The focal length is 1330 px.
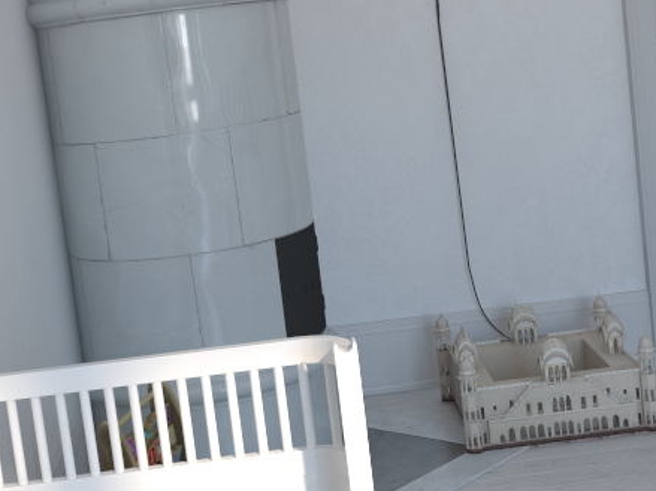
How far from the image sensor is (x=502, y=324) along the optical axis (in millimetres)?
4211

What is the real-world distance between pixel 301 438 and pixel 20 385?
6.61 ft

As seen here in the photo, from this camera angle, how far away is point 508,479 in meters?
3.37

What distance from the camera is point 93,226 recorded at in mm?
3517

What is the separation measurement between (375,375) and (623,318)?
0.81 metres

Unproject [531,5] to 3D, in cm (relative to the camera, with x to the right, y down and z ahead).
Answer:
(63, -74, 406)

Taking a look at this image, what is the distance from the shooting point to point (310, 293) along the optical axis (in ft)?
12.1

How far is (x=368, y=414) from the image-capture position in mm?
4009

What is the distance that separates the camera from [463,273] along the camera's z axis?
4.20 m

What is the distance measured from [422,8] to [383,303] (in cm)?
93

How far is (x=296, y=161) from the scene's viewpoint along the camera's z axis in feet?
11.9

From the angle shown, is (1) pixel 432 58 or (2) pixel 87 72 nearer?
(2) pixel 87 72

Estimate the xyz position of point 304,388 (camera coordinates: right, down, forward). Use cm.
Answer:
(-3, 18, 169)

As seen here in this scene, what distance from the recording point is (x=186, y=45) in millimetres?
3370

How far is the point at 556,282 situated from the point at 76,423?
5.26 feet

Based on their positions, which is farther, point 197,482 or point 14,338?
point 14,338

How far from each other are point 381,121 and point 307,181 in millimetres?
485

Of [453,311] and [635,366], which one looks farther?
[453,311]

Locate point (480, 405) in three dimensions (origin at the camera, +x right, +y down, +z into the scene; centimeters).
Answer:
(41, 43, 357)

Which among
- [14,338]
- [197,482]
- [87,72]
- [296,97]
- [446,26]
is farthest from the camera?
[446,26]

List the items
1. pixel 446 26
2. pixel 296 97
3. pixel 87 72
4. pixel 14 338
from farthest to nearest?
pixel 446 26 → pixel 296 97 → pixel 87 72 → pixel 14 338

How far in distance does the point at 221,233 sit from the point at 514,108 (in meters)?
1.15

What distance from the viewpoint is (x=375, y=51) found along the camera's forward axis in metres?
4.06
